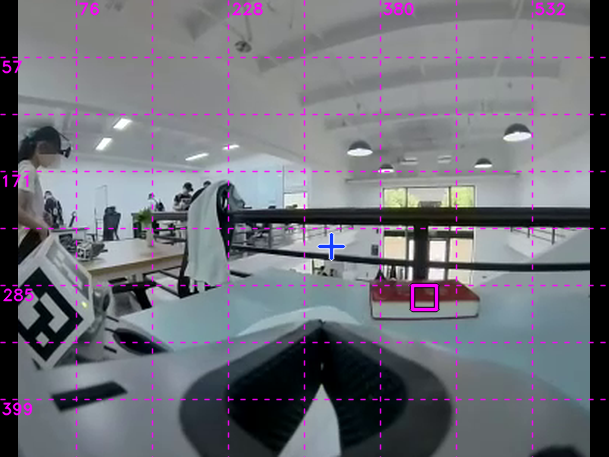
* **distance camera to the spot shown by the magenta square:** 1.6 feet
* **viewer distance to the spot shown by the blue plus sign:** 19.9 feet
